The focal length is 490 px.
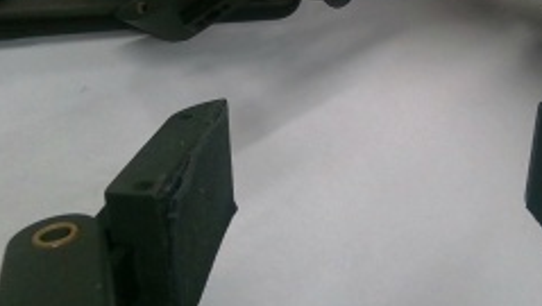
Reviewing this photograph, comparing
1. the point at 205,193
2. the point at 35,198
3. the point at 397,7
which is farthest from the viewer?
the point at 397,7

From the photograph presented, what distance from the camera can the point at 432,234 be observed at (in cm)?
18.1

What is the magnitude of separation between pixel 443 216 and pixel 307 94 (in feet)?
0.233

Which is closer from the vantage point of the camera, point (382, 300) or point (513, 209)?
point (382, 300)

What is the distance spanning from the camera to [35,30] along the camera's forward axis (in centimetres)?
16.2

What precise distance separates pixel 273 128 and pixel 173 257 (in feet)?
0.356

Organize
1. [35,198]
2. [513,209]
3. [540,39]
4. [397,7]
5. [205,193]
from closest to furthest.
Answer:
[205,193]
[35,198]
[513,209]
[397,7]
[540,39]

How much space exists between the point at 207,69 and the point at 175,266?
0.380ft

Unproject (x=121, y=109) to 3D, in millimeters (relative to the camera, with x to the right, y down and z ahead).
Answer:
(-47, -14, 164)

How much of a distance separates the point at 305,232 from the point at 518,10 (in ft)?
0.598

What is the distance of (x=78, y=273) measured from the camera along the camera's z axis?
2.53 inches

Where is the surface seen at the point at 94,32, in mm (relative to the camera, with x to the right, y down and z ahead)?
(-59, -41, 171)

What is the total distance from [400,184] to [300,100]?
5.0 cm

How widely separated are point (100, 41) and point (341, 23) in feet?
0.314

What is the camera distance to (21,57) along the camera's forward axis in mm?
161

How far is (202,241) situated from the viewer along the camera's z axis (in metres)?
0.087

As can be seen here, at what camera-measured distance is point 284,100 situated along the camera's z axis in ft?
0.604

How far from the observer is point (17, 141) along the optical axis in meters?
0.152

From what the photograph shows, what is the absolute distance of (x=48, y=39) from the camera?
0.166 m

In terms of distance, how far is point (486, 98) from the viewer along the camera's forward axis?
0.713 feet

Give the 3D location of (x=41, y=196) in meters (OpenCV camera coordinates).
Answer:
(-0.064, 0.012, 0.148)

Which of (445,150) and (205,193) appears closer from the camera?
(205,193)

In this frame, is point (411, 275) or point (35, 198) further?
point (411, 275)
